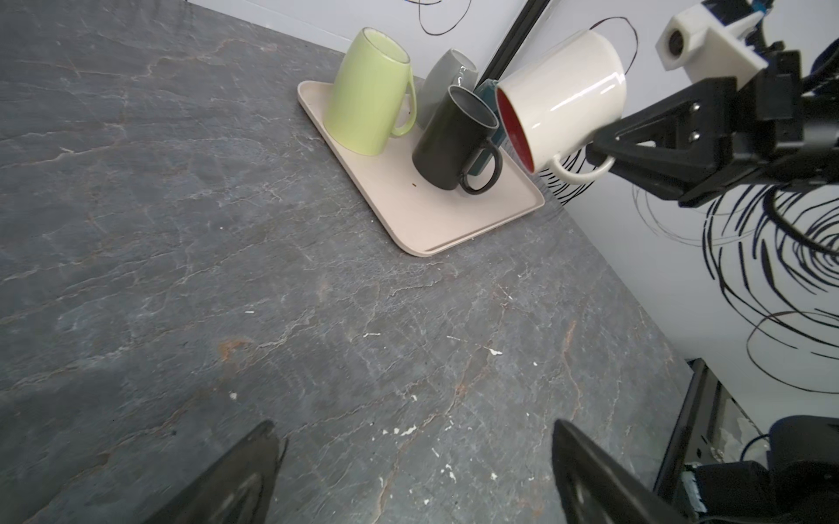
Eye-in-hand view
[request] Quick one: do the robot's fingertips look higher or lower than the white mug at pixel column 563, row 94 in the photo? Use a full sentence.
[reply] The robot's fingertips are lower in the photo.
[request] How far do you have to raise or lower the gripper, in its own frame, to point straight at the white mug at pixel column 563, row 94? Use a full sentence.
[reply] The up/down move of the end effector in its own frame that lines it up with the white mug at pixel column 563, row 94 is 9.6 cm up.
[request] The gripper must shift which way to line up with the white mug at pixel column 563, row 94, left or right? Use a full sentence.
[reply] Measured against the claw, the white mug at pixel column 563, row 94 lies right.
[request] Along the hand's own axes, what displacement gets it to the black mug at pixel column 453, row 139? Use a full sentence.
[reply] The TCP reaches the black mug at pixel column 453, row 139 after a tool-frame translation of 4.6 cm right, 5.3 cm up and 33.2 cm forward.
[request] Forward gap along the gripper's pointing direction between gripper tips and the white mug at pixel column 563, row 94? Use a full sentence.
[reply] In the pointing direction, the distance still to close between the jaws and the white mug at pixel column 563, row 94 is 20.6 cm.
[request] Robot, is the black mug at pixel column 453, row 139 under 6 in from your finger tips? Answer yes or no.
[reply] No.
